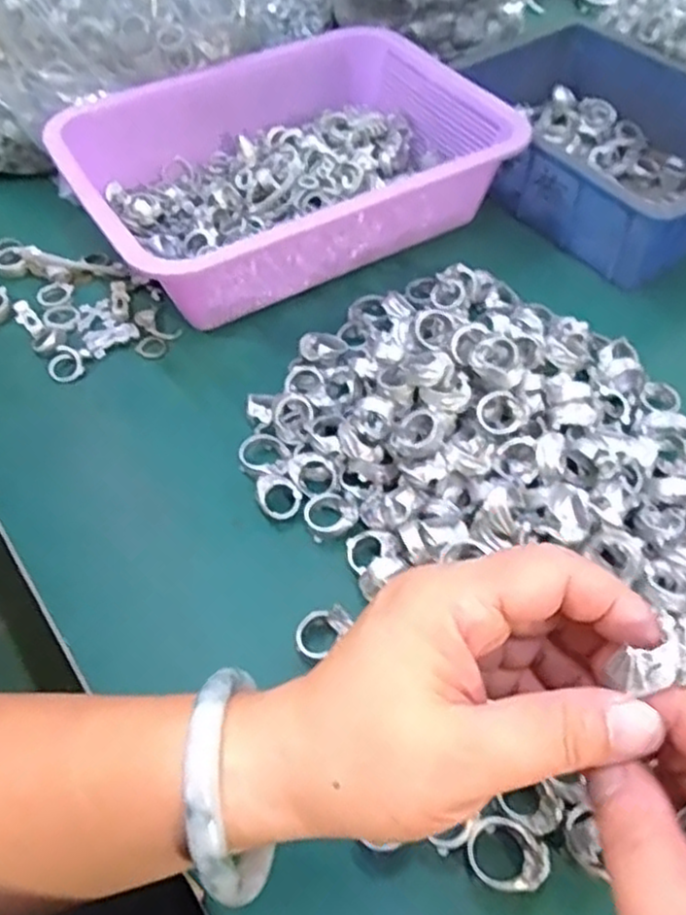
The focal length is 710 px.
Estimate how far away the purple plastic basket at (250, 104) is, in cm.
54.0
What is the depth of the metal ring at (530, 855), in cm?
29.5
